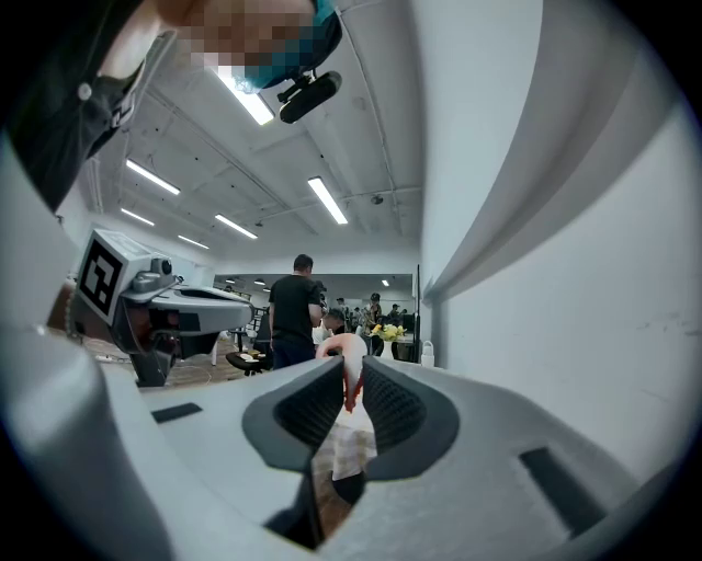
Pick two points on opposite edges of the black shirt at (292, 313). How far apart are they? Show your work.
Real size ≈ 55.3 cm
Edges: (288, 339), (298, 275)
Apparent size = √((298 − 288)² + (339 − 275)²) = 65 px
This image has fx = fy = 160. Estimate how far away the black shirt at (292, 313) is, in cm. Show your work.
Depth = focal length × real size / apparent size = 160 × 55.3 / 65 = 136.1 cm
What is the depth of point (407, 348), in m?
2.332
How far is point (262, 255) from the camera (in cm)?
524.4
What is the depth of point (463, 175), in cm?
57.3
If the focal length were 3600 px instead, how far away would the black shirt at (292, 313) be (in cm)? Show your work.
Depth = focal length × real size / apparent size = 3600 × 55.3 / 65 = 3062.8 cm
